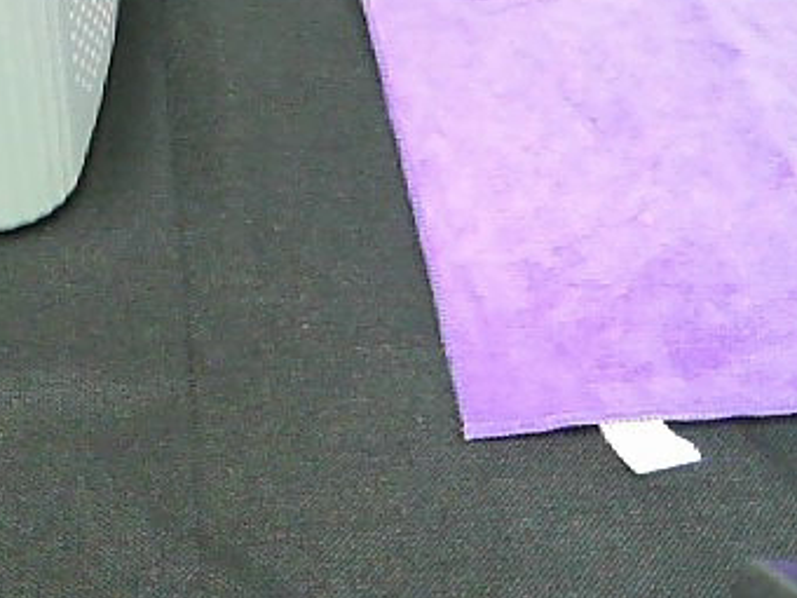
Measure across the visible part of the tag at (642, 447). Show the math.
Physical size ≈ 3.1 cm
Opposite edges: (612, 447), (697, 447)
Apparent size = 697 - 612 = 85 px
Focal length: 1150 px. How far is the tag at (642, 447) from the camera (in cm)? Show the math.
Distance = focal length × physical size / apparent size = 1150 × 3.1 / 85 = 41.9 cm
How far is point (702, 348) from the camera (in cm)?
46.3
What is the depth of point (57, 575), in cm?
39.1
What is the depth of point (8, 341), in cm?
45.8
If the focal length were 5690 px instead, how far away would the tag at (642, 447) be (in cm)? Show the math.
Distance = focal length × physical size / apparent size = 5690 × 3.1 / 85 = 207.5 cm
